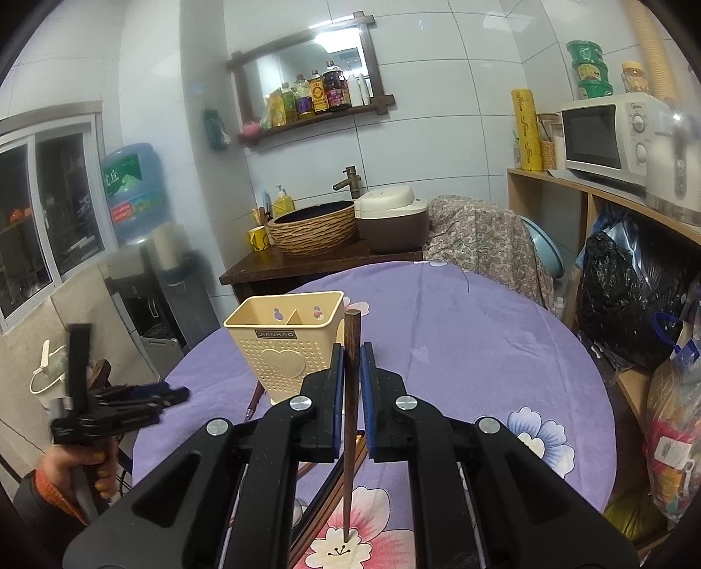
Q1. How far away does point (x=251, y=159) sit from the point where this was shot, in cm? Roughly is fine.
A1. 122 centimetres

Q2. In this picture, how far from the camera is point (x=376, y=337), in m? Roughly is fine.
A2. 0.47 metres

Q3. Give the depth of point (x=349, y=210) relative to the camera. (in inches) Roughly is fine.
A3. 36 inches

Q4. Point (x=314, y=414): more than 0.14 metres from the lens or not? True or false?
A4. false

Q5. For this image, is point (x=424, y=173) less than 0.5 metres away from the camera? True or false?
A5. false

